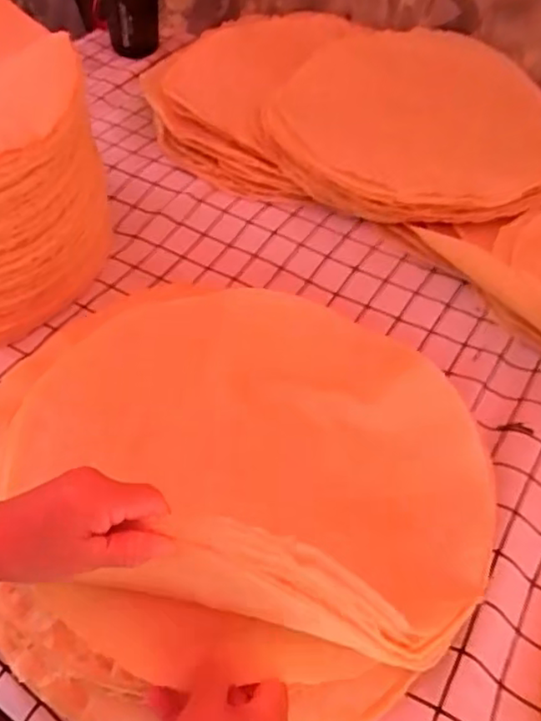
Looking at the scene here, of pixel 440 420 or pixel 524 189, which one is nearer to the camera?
pixel 440 420

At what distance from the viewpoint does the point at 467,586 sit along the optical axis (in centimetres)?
44.3

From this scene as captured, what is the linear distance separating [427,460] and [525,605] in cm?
11.9

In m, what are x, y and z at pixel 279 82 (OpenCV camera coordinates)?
(0.008, -0.376, 0.878)

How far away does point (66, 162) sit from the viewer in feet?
1.777

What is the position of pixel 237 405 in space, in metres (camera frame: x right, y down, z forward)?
(-0.030, 0.039, 0.532)

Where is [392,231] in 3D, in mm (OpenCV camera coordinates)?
(129, -139, 718)

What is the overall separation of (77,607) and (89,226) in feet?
1.240

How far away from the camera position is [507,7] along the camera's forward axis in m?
0.896

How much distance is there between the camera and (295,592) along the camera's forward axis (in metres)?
0.368

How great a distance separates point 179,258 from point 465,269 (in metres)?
0.295

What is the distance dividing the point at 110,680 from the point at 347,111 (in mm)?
712

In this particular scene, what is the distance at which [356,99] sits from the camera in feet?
2.757

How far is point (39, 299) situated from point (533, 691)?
50.7 centimetres

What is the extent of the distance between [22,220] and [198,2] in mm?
776

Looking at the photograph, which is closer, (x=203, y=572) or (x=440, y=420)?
(x=203, y=572)

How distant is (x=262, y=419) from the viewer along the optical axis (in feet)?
1.732

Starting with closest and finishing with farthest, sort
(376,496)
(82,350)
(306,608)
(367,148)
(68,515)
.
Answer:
(68,515)
(306,608)
(376,496)
(82,350)
(367,148)

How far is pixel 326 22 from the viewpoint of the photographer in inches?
37.35

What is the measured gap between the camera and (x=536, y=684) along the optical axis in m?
0.437

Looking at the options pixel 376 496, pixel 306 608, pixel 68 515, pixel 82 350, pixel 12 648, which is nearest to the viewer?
pixel 68 515

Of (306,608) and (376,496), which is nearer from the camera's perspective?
(306,608)

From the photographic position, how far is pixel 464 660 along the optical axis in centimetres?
43.0
